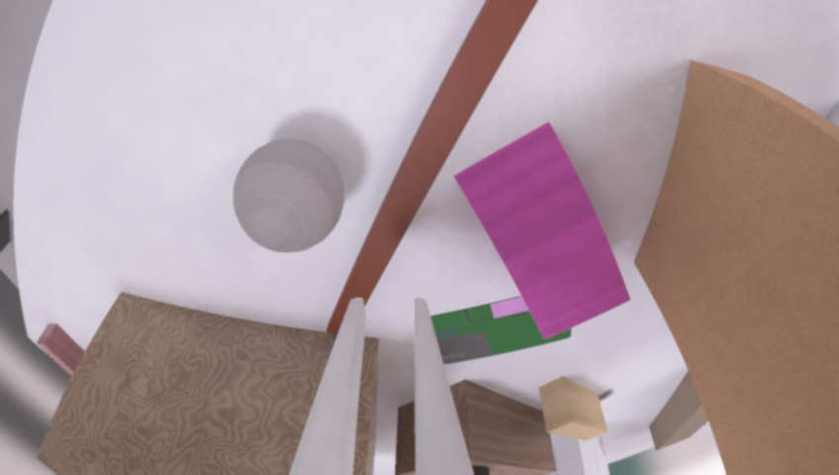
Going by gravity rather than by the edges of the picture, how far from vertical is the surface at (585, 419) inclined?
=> 1°
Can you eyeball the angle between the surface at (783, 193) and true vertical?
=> 0°
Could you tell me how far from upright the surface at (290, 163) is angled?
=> 26°
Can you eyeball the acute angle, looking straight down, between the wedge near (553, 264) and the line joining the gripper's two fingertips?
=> 54°
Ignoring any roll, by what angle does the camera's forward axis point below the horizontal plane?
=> 51°
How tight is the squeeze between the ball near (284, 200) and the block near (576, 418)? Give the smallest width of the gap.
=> 8 inches
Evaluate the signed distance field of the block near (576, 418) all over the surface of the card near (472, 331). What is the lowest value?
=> 2 inches
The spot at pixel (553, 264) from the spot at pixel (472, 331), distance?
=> 3 inches
